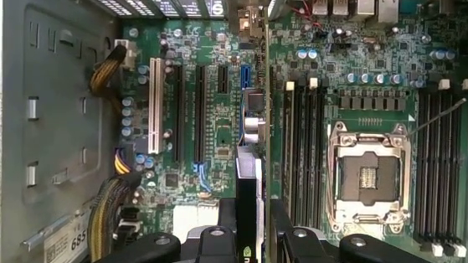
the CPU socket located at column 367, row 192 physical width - 2.9 inches
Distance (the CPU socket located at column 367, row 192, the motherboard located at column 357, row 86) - 3.8 inches
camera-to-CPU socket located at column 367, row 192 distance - 11.9 inches
